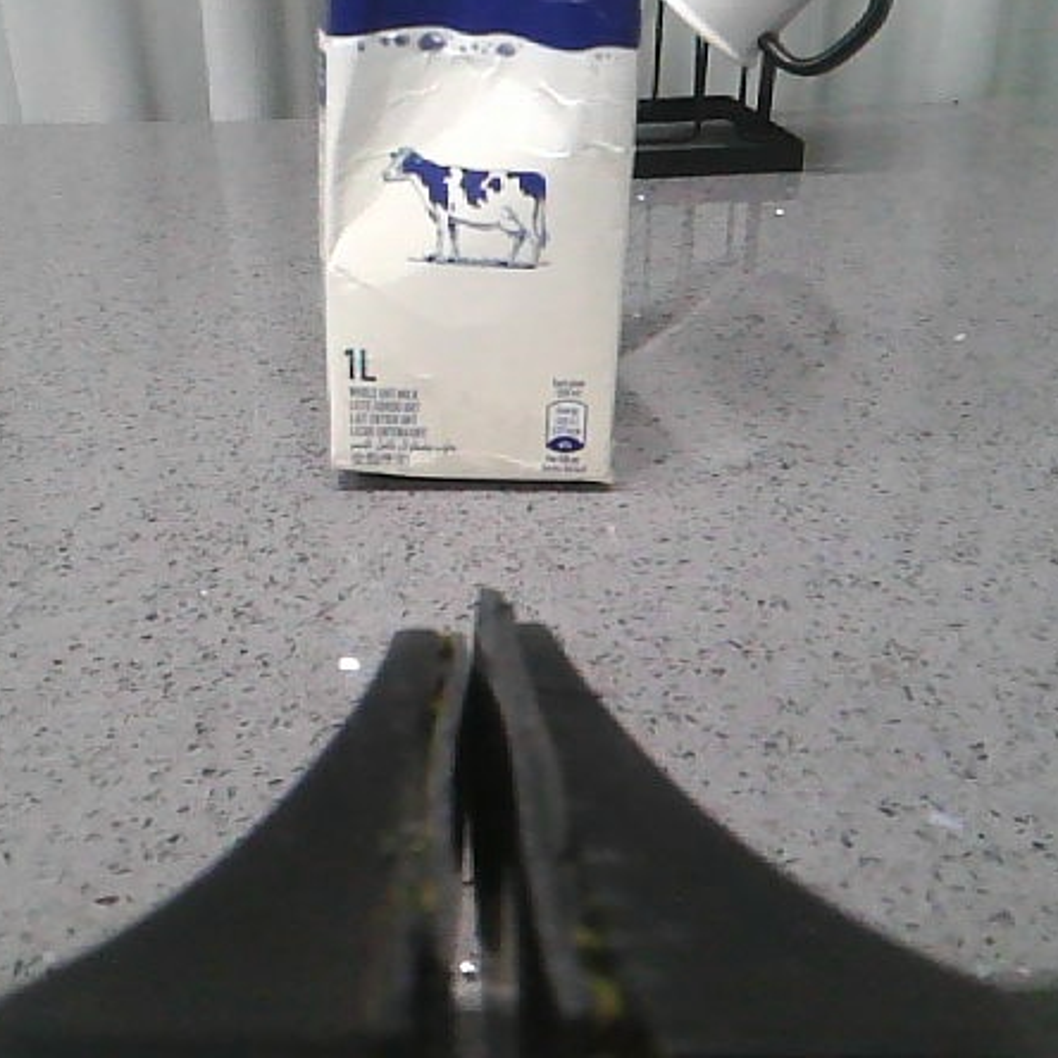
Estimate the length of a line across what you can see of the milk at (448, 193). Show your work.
Physical size ≈ 7.1 cm
Edges: (321, 191), (629, 198)
Size in pixels = √((629 − 321)² + (198 − 191)²) = 308 px
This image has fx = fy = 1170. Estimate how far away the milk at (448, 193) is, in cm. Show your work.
Depth = focal length × physical size / size in pixels = 1170 × 7.1 / 308 = 27.0 cm
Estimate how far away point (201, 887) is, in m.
0.07
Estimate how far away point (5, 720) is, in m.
0.23
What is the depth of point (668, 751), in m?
0.22
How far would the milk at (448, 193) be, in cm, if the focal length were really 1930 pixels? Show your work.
Depth = focal length × physical size / size in pixels = 1930 × 7.1 / 308 = 44.5 cm
